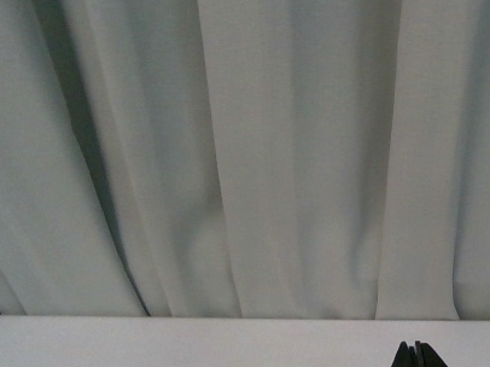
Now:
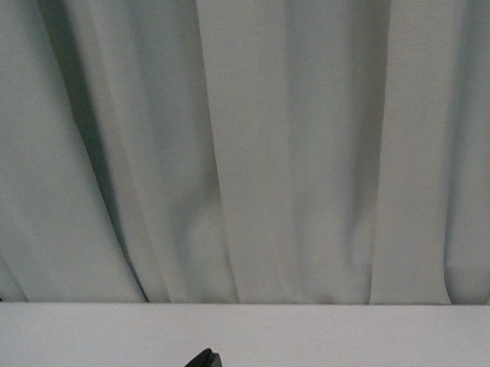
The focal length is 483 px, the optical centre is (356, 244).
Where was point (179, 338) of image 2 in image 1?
[180, 354]
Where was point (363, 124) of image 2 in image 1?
[370, 137]
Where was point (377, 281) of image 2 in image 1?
[383, 297]
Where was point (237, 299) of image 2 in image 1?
[240, 314]
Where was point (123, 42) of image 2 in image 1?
[123, 53]
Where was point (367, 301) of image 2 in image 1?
[373, 316]
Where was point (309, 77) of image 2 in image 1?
[315, 89]
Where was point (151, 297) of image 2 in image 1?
[152, 311]
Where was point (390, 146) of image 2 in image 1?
[398, 160]
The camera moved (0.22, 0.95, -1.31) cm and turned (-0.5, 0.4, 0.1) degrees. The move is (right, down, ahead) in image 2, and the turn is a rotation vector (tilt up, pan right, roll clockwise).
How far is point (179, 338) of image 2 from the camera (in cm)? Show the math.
Match in image 1: (180, 354)
Lens distortion: small
Without the rotation = (180, 354) rotated by (0.5, -0.4, -0.1) degrees = (177, 350)
Disparity in y = 350 − 338 = 12 px
Pixels from centre = 350 − 244 = 106 px
Depth = (focal length × move down − pixels from centre × move ahead) ÷ disparity = (483 × 0.95 − 106 × (-1.31)) ÷ 12 = (458.85 − (-138.86)) ÷ 12 = 597.71 ÷ 12 = 49.8 cm
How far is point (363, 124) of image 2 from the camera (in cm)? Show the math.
Match in image 1: (370, 137)
Lens distortion: small
Without the rotation = (370, 137) rotated by (0.5, -0.4, -0.1) degrees = (366, 133)
Disparity in y = 133 − 124 = 9 px, too small to triangulate
Depth by eye ≈ 40.0 cm
